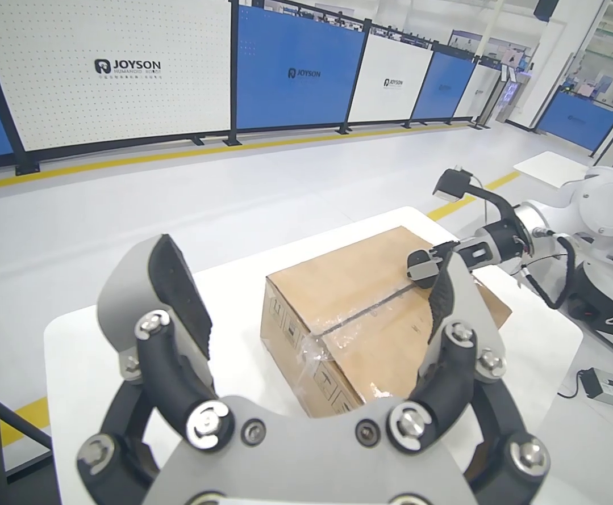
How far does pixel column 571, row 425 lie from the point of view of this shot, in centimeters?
roughly 102.6 centimeters

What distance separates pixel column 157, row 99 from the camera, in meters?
roughly 1.875 meters

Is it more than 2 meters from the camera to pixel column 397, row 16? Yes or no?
yes

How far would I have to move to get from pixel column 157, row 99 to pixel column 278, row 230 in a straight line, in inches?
roughly 52.8 inches

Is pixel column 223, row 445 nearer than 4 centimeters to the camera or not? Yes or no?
no

